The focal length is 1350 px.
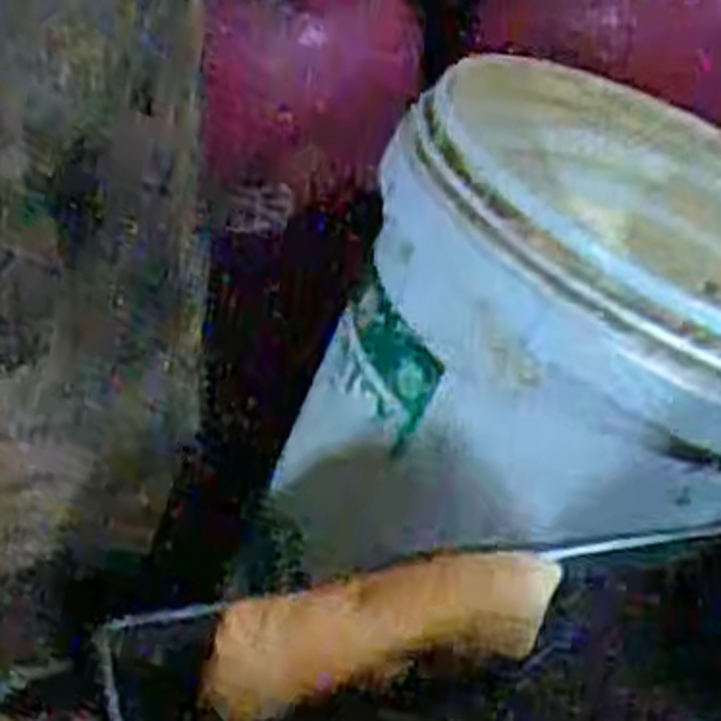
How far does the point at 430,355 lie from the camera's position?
2.331 ft

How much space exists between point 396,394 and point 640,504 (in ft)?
0.474

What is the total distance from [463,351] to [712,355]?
13.1 cm

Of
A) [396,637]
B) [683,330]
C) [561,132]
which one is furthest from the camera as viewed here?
[561,132]

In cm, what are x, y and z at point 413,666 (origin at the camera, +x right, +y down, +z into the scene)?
(2.1, 12.2, 53.6)

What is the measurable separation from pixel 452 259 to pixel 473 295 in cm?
2.3

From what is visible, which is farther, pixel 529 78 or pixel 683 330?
pixel 529 78

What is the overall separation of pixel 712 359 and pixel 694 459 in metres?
0.060

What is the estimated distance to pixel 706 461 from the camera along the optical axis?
65.1cm

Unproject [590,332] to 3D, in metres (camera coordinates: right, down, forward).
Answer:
(0.107, -0.013, 0.636)

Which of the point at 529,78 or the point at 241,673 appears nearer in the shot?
the point at 241,673

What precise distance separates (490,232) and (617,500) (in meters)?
0.152

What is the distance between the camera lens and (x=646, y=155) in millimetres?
946

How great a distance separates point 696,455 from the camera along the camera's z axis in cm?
65.1

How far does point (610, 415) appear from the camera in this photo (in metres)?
0.662

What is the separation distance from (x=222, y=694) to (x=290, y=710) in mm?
29

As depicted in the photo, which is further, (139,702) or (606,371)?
(606,371)

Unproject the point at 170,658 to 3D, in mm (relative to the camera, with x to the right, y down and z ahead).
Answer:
(-80, 125, 557)

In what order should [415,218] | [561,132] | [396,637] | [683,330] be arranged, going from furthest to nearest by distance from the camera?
[561,132], [415,218], [683,330], [396,637]

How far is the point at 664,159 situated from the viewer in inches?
37.56

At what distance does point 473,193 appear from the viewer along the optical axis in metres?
0.688

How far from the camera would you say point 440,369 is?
28.01 inches

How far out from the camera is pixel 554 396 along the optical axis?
673mm
